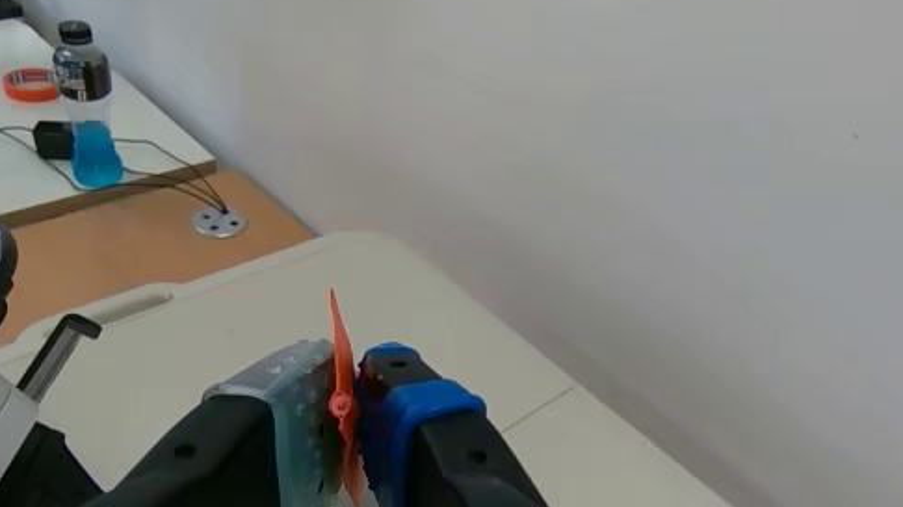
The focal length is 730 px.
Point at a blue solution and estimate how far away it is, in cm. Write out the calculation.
Location: (97, 162)
Opposite edges: (97, 121), (97, 186)
Size in the image = 186 - 121 = 65 px
Actual size ≈ 9.1 cm
Distance = focal length * actual size / size in the image = 730 * 9.1 / 65 = 102.2 cm
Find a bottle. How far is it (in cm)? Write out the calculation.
Location: (80, 62)
Opposite edges: (76, 21), (96, 186)
Size in the image = sqrt((96 - 76)^2 + (186 - 21)^2) = 166 px
Actual size ≈ 22.2 cm
Distance = focal length * actual size / size in the image = 730 * 22.2 / 166 = 97.6 cm
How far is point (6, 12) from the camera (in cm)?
141.6
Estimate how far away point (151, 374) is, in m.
0.536
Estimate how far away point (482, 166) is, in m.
0.773
